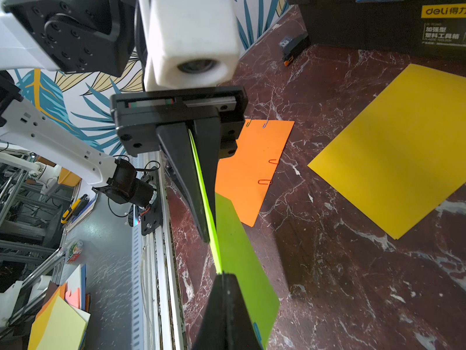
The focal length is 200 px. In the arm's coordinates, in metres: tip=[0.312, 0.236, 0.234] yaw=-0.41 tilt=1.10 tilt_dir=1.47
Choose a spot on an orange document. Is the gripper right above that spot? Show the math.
Orange document: at (247, 170)
Where the gripper would land: (313, 297)
Gap right in the image ~ -0.085 m
Gap up in the image ~ 0.211 m
Image right, in the arm's axes = (cos(yaw), sin(yaw)) = (cos(-0.41), sin(-0.41)) = (0.917, -0.399)
Image up, in the arm's axes = (-sin(yaw), cos(yaw)) = (0.399, 0.917)
Move = gap right * image right + gap up * image up = -0.085 * (0.917, -0.399) + 0.211 * (0.399, 0.917) = (0.006, 0.227) m
New position = tip + move = (0.312, 0.236) + (0.006, 0.227) = (0.318, 0.463) m
Length of the move = sqrt(0.006**2 + 0.227**2) = 0.227 m
Lined up (within 0.02 m)? 0.227 >= 0.02, so no
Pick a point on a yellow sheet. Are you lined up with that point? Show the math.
Yellow sheet: at (429, 131)
Where the gripper would land: (313, 297)
Gap right in the image ~ 0.186 m
Gap up in the image ~ 0.175 m
Image right, in the arm's axes = (cos(yaw), sin(yaw)) = (cos(-0.41), sin(-0.41)) = (0.917, -0.399)
Image up, in the arm's axes = (-sin(yaw), cos(yaw)) = (0.399, 0.917)
Move = gap right * image right + gap up * image up = 0.186 * (0.917, -0.399) + 0.175 * (0.399, 0.917) = (0.240, 0.086) m
New position = tip + move = (0.312, 0.236) + (0.240, 0.086) = (0.552, 0.322) m
Length of the move = sqrt(0.240**2 + 0.086**2) = 0.255 m
Lined up (within 0.02 m)? 0.255 >= 0.02, so no
